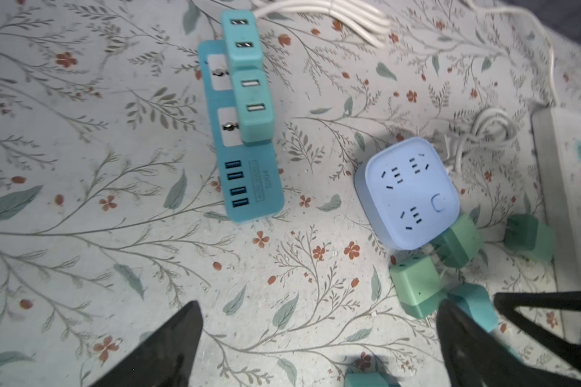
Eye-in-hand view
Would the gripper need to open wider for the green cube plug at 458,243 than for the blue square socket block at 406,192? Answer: no
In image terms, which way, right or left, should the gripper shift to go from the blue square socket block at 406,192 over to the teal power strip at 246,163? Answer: left
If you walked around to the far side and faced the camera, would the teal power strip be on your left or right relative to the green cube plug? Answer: right
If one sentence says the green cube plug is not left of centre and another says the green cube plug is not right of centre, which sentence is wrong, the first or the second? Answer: the second
